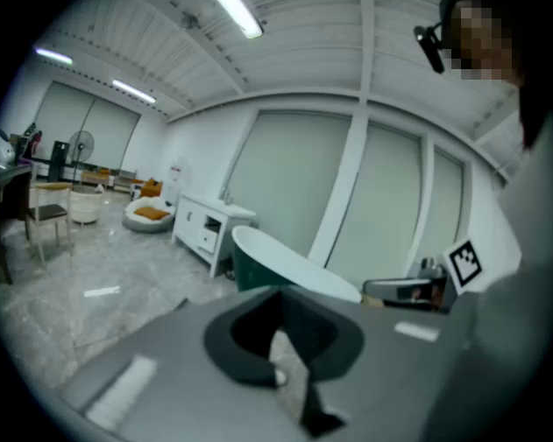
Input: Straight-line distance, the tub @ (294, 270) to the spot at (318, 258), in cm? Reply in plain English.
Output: The tub @ (294, 270) and the spot at (318, 258) sit about 29.0 cm from each other.
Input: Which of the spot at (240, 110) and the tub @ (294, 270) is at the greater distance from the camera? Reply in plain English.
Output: Looking at the spot at (240, 110) and the tub @ (294, 270), the one further back is the spot at (240, 110).
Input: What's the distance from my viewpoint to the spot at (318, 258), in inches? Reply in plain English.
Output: The z-distance from the camera to the spot at (318, 258) is 54.8 in.
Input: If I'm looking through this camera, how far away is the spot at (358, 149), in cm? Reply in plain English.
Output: The estimated depth of the spot at (358, 149) from the camera is 127.9 cm.
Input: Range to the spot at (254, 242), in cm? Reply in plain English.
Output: In this image, the depth of the spot at (254, 242) is roughly 143.5 cm.
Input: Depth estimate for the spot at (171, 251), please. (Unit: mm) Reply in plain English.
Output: In camera coordinates, the spot at (171, 251) has a depth of 1456 mm.
